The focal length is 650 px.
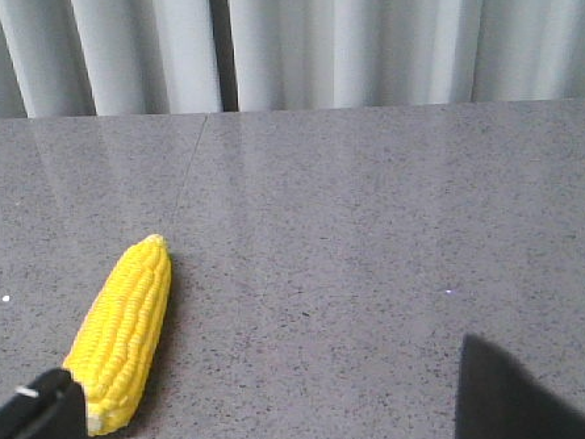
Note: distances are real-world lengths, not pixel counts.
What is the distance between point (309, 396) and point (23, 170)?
42.2 centimetres

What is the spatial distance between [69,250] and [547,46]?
55.1 cm

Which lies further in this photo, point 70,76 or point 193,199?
point 70,76

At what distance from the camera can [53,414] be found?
0.097 m

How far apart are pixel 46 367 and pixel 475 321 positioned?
0.290 metres

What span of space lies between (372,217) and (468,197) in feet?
0.296

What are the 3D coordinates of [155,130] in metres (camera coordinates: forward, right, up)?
(0.730, -0.155, 0.101)

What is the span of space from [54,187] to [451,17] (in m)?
0.447

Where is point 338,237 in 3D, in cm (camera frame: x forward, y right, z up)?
(54.0, 3.8, -1.5)

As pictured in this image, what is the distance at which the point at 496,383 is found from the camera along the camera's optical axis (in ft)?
0.332

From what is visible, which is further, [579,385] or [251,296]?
[251,296]

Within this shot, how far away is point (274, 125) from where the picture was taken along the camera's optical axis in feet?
2.386

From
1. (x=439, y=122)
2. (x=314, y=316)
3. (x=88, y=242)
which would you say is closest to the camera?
(x=314, y=316)

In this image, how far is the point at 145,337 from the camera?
394 millimetres

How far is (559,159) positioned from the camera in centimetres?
63.2

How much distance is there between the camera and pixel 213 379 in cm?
41.1

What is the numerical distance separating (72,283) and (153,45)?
14.13 inches

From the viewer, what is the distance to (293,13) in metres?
0.720

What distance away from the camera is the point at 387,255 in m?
0.517

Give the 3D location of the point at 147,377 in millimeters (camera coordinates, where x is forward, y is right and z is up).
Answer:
(414, -94, -103)

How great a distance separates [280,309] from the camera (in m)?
0.467

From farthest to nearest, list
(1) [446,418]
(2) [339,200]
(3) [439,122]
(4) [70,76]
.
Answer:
(4) [70,76] → (3) [439,122] → (2) [339,200] → (1) [446,418]

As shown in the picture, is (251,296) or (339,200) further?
(339,200)
